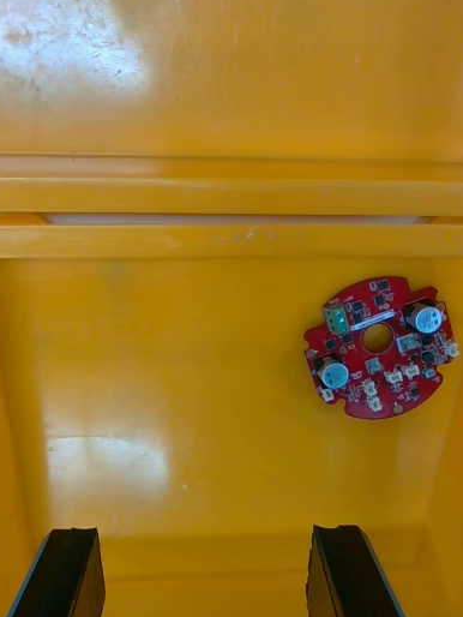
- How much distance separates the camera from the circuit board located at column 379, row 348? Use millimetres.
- 304 millimetres
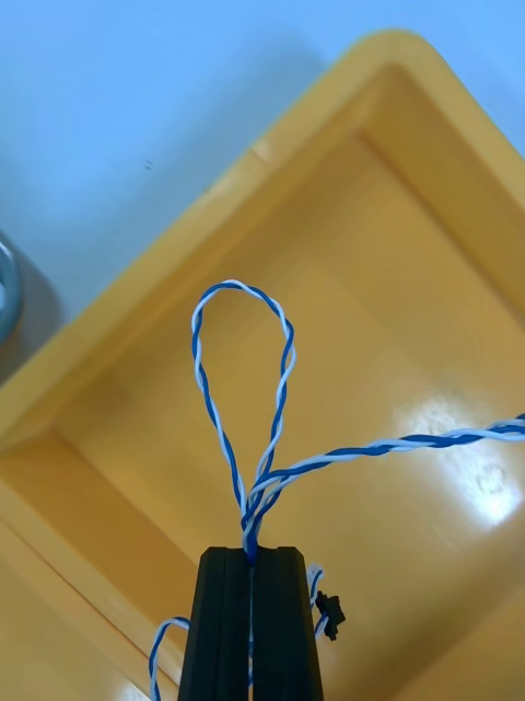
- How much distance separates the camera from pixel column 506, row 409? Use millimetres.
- 280 millimetres
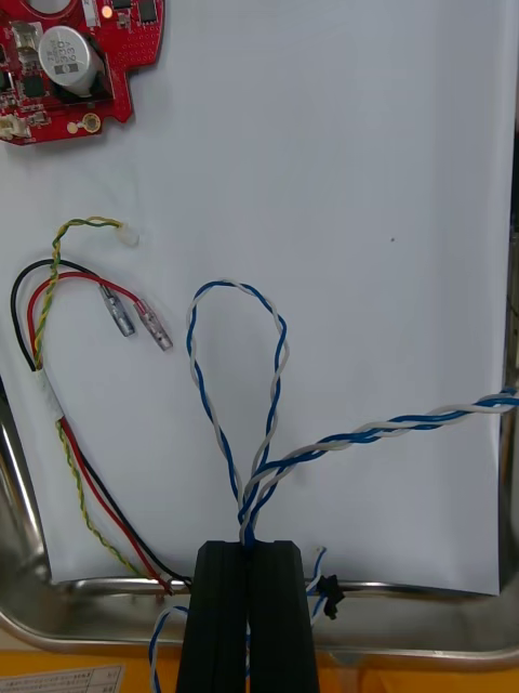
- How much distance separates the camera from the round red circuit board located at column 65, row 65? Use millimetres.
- 127 millimetres
